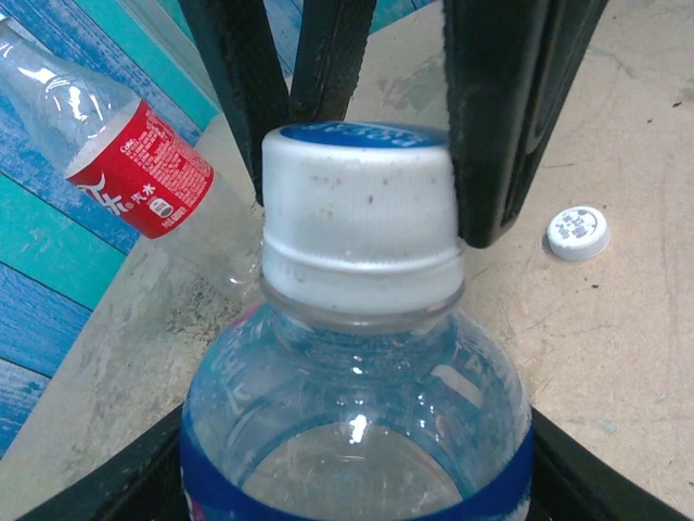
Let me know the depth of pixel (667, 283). It's 19.8 cm away.
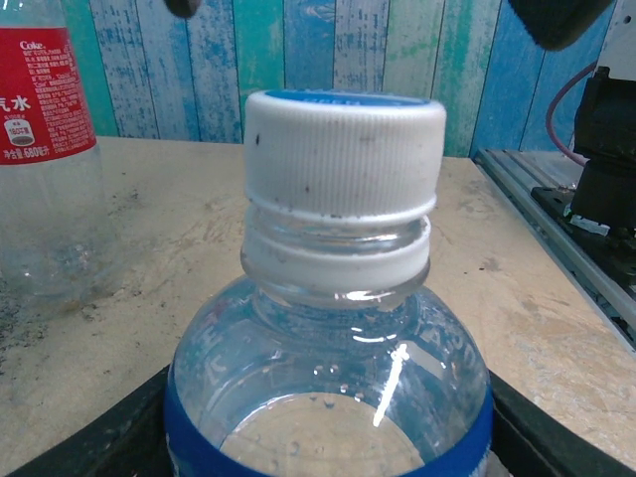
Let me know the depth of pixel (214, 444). It's 6.2 cm away.
